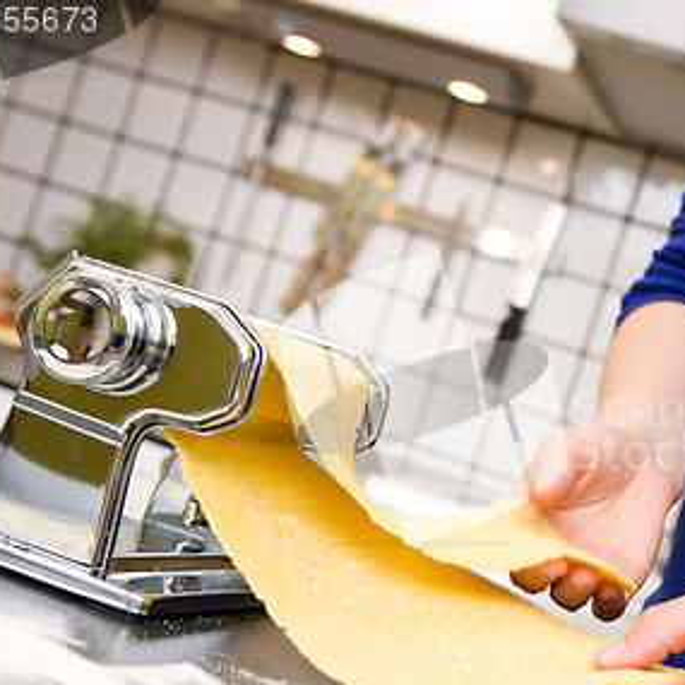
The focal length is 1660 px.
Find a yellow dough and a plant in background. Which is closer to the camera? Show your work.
Yellow dough: at (390, 563), depth ≈ 85.3 cm
Plant in background: at (121, 239), depth ≈ 248.4 cm
Compare the depths: 85.3 < 248.4
Closer to the camera: yellow dough
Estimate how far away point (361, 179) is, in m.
2.54
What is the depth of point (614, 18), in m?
1.83
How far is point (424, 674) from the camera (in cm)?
78.2
